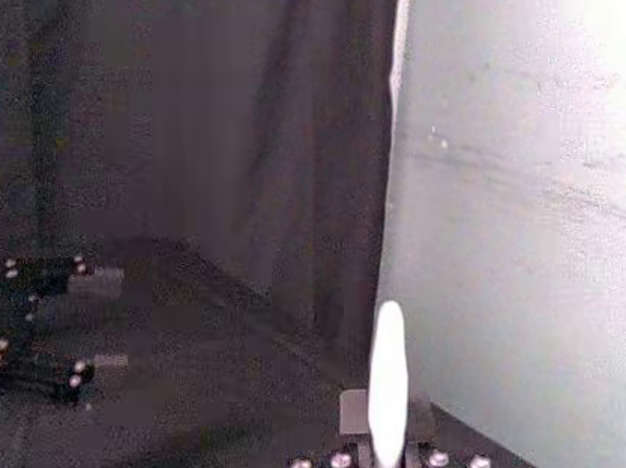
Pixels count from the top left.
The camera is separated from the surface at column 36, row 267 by 40 centimetres.
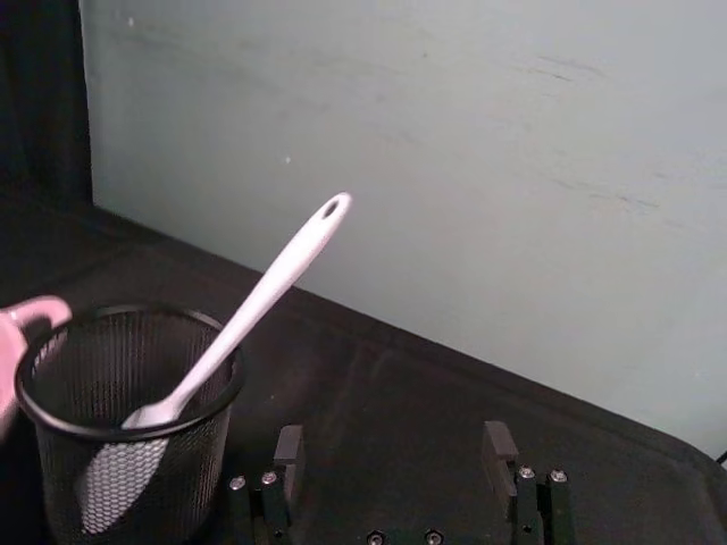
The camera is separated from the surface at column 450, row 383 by 39 centimetres.
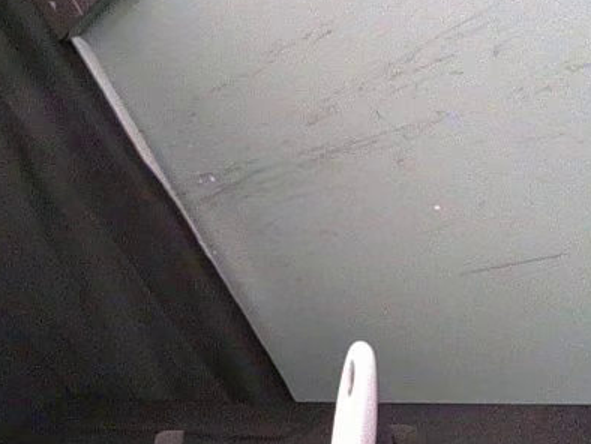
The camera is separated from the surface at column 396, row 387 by 89 centimetres.
